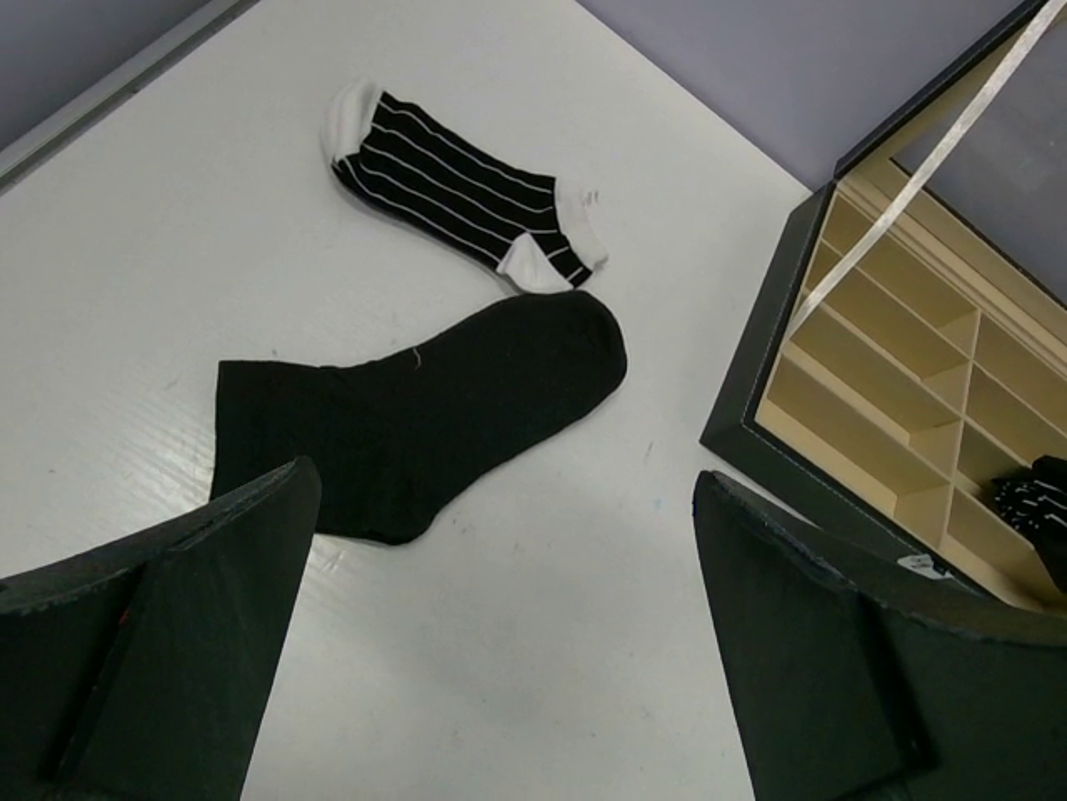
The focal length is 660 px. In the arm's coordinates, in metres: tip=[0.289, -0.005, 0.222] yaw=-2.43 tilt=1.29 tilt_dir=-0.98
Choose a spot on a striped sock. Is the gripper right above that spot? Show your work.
Striped sock: pixel (517, 221)
Where the gripper would land: (352, 582)
Gap right in the picture ≈ 0.077 m
Gap up in the picture ≈ 0.233 m
Picture right, in the arm's axes = (cos(yaw), sin(yaw)) = (cos(-2.43), sin(-2.43)) = (-0.757, -0.653)
Picture up, in the arm's axes = (-sin(yaw), cos(yaw)) = (0.653, -0.757)
Move = gap right × picture right + gap up × picture up = 0.077 × (-0.757, -0.653) + 0.233 × (0.653, -0.757) = (0.094, -0.227) m
Target = tip + move = (0.289, -0.005) + (0.094, -0.227) = (0.383, -0.232) m
Length of the move = √(0.094² + (-0.227)²) = 0.246 m
Lined up (within 0.02 m)? 0.246 ≥ 0.02, so no
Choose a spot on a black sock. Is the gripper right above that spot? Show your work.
Black sock: pixel (402, 429)
Where the gripper would land: (352, 582)
Gap right in the picture ≈ 0.016 m
Gap up in the picture ≈ 0.081 m
Picture right, in the arm's axes = (cos(yaw), sin(yaw)) = (cos(-2.43), sin(-2.43)) = (-0.757, -0.653)
Picture up, in the arm's axes = (-sin(yaw), cos(yaw)) = (0.653, -0.757)
Move = gap right × picture right + gap up × picture up = 0.016 × (-0.757, -0.653) + 0.081 × (0.653, -0.757) = (0.041, -0.072) m
Target = tip + move = (0.289, -0.005) + (0.041, -0.072) = (0.330, -0.077) m
Length of the move = √(0.041² + (-0.072)²) = 0.083 m
Lined up (within 0.02 m)? 0.083 ≥ 0.02, so no
